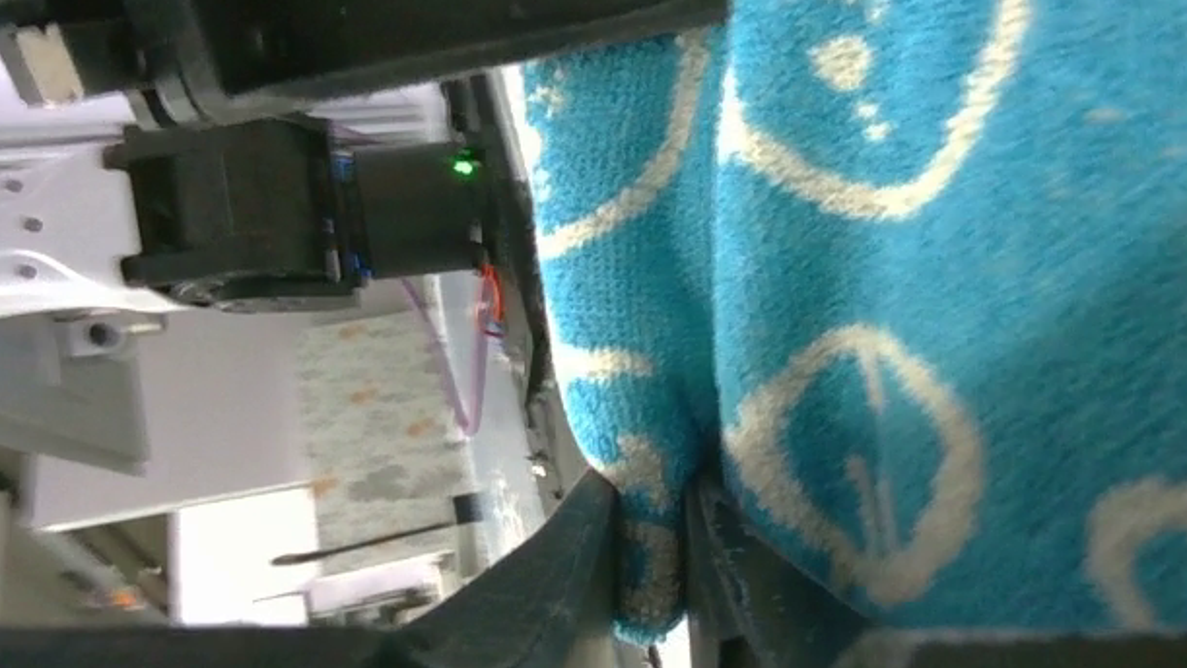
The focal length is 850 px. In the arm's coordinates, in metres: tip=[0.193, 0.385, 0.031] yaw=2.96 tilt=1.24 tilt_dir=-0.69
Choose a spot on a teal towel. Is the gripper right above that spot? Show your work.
Teal towel: at (1069, 233)
Spot straight below the gripper: (691, 469)
Error right in the picture: about 0.067 m
Error up in the picture: about 0.057 m
Picture right, in the arm's axes = (cos(yaw), sin(yaw)) = (cos(2.96), sin(2.96)) = (-0.984, 0.181)
Picture up, in the arm's axes = (-sin(yaw), cos(yaw)) = (-0.181, -0.984)
Move = error right * picture right + error up * picture up = 0.067 * (-0.984, 0.181) + 0.057 * (-0.181, -0.984) = (-0.076, -0.044) m
Target = tip + move = (0.193, 0.385) + (-0.076, -0.044) = (0.117, 0.341) m
Distance to move = sqrt((-0.076)^2 + (-0.044)^2) = 0.088 m
Lined up (within 0.02 m)? 0.088 >= 0.02, so no
